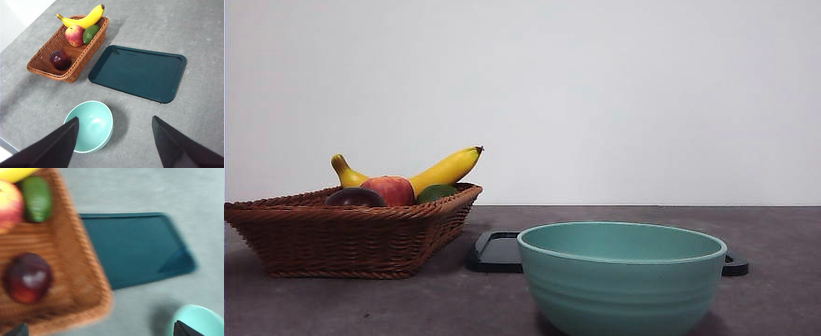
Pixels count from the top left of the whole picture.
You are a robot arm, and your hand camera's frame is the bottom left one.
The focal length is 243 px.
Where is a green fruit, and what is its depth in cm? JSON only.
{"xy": [37, 197], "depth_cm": 36.9}
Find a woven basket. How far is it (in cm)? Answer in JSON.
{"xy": [88, 276], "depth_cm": 35.1}
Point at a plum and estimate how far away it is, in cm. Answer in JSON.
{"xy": [27, 278], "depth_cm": 29.1}
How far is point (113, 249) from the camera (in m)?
0.46
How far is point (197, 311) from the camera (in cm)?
40.6
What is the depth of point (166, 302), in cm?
45.1
